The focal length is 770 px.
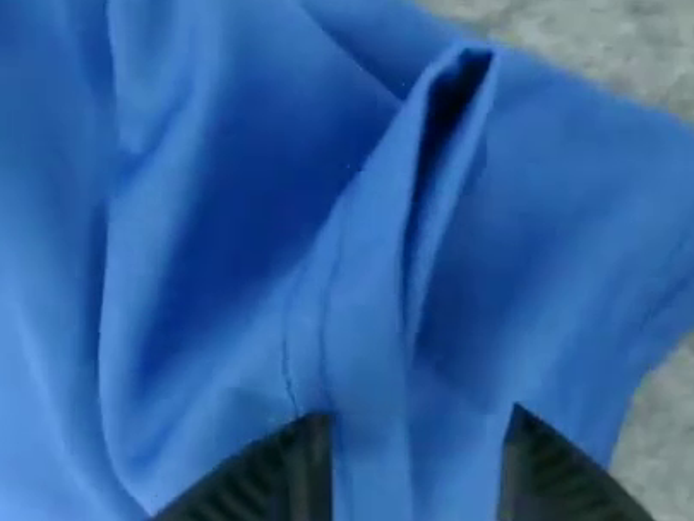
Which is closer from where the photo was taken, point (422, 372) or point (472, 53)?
point (472, 53)

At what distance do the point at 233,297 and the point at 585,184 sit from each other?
0.206 feet

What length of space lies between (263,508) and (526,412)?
0.04 m

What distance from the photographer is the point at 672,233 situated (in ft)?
0.42

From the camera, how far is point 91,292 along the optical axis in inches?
5.39

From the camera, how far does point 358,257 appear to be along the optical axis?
0.12m

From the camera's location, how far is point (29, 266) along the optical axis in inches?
5.42

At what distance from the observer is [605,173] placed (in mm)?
131

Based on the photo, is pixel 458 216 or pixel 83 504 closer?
pixel 458 216

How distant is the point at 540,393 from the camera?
0.13 m

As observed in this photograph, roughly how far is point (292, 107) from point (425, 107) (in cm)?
2.4

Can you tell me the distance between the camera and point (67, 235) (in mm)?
136

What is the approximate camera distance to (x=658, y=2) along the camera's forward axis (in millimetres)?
129

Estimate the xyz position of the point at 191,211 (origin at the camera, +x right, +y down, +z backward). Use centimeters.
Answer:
(-2.5, -0.8, -12.5)

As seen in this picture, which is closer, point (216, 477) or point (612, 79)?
point (216, 477)

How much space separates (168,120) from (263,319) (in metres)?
0.04

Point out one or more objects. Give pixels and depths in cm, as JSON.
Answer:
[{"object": "blue shirt", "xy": [86, 237], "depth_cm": 13.5}]

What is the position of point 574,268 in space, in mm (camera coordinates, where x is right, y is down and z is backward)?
(39, 1, -131)
